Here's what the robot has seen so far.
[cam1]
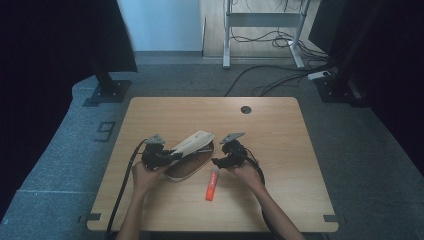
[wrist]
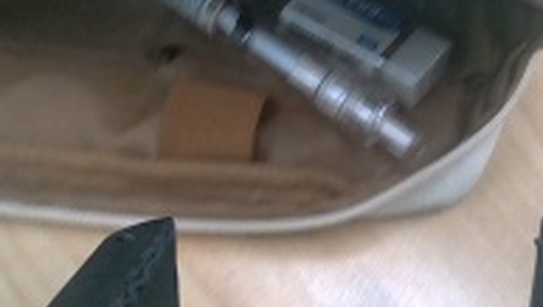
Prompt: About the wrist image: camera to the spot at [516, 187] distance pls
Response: 15.4cm.

